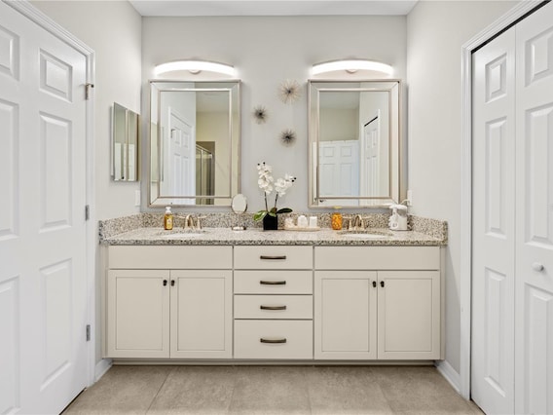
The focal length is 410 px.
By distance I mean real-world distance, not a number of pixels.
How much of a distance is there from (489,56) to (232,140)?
1.79m

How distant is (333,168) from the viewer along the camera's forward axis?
10.3ft

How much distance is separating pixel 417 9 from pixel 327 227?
1.68m

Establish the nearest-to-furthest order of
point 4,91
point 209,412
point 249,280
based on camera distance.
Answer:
point 4,91 < point 209,412 < point 249,280

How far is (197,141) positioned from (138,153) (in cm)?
44

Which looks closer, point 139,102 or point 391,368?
point 391,368

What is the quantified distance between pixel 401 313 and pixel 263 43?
2177 mm

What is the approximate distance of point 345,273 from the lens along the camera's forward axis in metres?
2.52

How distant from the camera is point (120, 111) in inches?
106

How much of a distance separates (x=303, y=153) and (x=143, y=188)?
126 cm

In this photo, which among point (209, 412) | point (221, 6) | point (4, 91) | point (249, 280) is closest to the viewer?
point (4, 91)

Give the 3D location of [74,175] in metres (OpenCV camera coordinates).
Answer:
(-1.06, -0.17, 2.15)

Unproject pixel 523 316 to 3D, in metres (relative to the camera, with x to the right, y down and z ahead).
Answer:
(1.06, 0.47, 1.77)

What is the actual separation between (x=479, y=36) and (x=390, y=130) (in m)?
1.11

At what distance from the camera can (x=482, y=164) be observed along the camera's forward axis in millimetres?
2099

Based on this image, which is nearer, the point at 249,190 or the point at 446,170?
the point at 446,170

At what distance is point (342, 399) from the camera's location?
7.33 ft

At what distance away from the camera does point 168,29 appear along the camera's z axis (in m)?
3.12

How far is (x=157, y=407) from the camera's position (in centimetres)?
215

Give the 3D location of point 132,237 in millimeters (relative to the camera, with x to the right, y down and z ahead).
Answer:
(-912, 189, 2599)

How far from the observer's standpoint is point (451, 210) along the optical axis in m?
2.40

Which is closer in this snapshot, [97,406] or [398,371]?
[97,406]

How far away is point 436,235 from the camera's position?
2583mm
